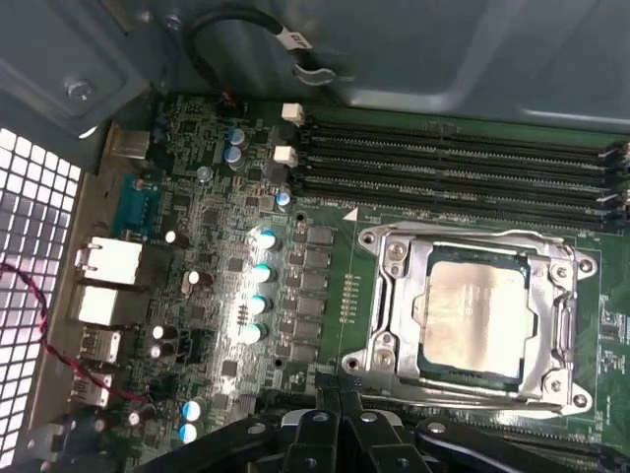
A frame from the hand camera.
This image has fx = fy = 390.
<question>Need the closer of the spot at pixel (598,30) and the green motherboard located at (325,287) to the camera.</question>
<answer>The spot at pixel (598,30).</answer>
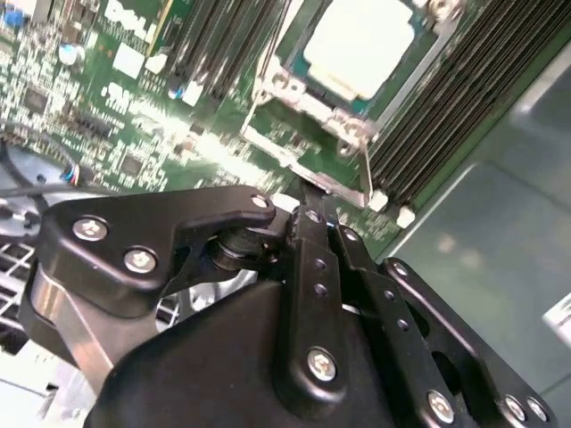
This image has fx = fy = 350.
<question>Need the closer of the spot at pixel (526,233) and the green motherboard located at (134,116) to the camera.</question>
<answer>The spot at pixel (526,233).</answer>
